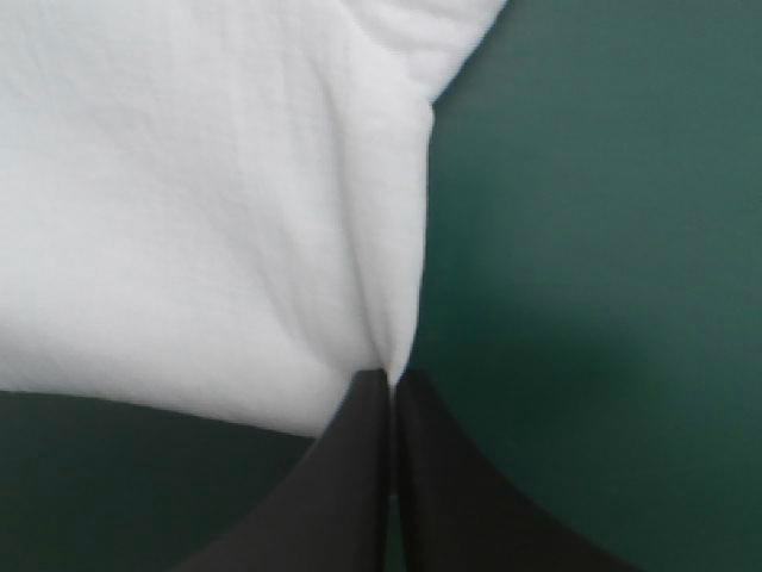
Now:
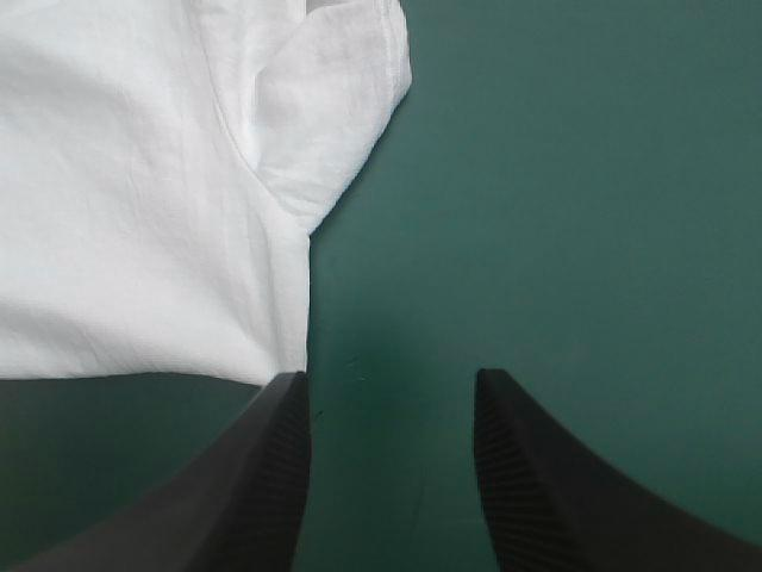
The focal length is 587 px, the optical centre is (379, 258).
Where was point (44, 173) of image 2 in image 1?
out of view
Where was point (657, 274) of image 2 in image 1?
out of view
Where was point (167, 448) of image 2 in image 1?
[137, 543]
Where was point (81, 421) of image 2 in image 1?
out of view
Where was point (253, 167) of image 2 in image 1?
out of view
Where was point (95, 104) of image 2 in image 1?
out of view
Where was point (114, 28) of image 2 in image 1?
out of view
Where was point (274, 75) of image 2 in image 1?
out of view
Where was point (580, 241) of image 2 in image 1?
out of view
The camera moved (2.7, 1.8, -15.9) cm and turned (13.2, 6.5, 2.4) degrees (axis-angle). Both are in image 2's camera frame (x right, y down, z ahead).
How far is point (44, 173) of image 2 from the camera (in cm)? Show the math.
Same point in image 1: out of view, so can't triangulate
Estimated depth ≈ 29.3 cm
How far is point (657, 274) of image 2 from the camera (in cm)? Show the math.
Same point in image 1: out of view, so can't triangulate
Estimated depth ≈ 30.1 cm
